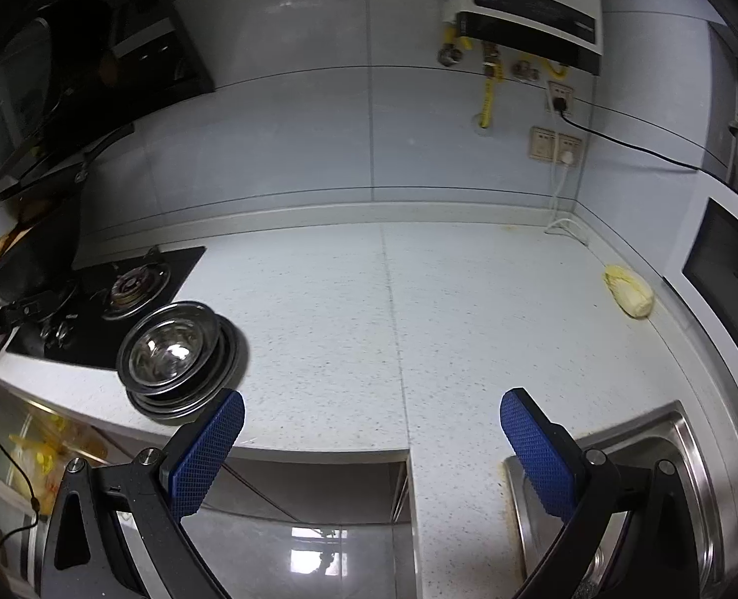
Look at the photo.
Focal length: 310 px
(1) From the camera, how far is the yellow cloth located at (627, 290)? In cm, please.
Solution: 43cm
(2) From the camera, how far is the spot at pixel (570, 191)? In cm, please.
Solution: 66cm
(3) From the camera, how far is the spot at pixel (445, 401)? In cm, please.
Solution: 34cm
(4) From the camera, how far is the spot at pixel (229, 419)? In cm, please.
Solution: 10cm
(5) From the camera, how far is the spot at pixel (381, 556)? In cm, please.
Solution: 70cm
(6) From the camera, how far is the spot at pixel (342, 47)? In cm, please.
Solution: 45cm
